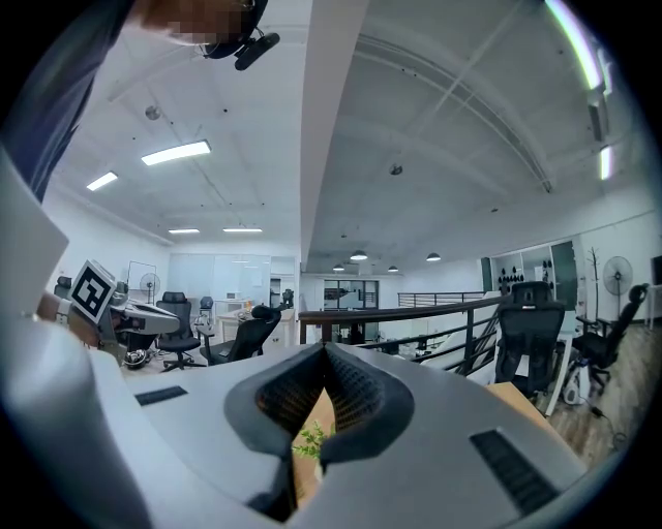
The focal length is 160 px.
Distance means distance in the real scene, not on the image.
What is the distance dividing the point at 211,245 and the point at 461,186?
306.29 inches

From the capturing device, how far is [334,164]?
9.085 feet

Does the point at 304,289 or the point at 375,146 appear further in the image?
the point at 304,289

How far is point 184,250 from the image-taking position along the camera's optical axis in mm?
4547

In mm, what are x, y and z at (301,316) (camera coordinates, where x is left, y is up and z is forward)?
(166, -305, 895)

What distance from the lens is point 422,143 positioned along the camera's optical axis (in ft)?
6.719

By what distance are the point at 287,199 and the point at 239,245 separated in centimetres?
246.6

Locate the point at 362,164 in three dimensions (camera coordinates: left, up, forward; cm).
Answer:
(-64.9, 198.3, 272.5)

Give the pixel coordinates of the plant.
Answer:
(308, 439)

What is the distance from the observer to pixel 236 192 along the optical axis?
3.468 meters

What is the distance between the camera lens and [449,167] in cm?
245.6

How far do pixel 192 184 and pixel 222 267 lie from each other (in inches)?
107.89

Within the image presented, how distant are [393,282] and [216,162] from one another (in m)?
7.606

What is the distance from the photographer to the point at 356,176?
3.061m

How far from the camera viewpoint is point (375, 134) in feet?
6.674

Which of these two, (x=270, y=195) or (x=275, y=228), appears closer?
(x=270, y=195)

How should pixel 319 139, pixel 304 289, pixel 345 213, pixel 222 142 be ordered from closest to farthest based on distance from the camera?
pixel 319 139 → pixel 222 142 → pixel 345 213 → pixel 304 289

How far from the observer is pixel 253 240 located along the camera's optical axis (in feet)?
16.717
